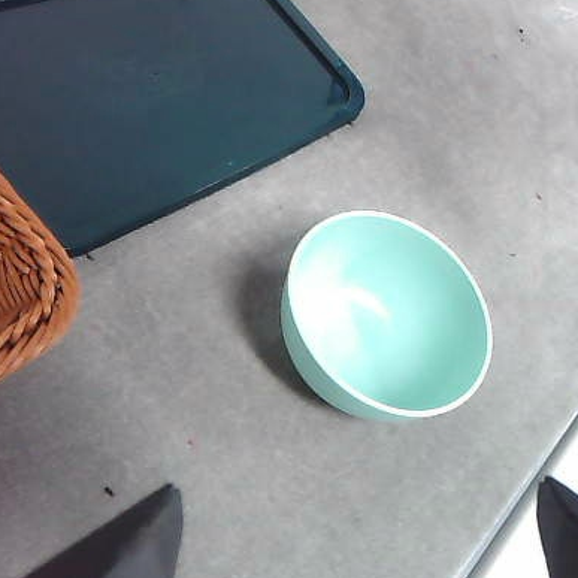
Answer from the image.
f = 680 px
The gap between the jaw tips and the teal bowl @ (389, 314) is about 30cm.
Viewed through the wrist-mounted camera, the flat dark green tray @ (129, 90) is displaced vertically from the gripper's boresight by 7cm up.
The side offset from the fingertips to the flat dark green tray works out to 14cm left.
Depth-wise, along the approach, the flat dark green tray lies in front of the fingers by 32cm.
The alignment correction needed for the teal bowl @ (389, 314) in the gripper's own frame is 2cm right and 6cm down.
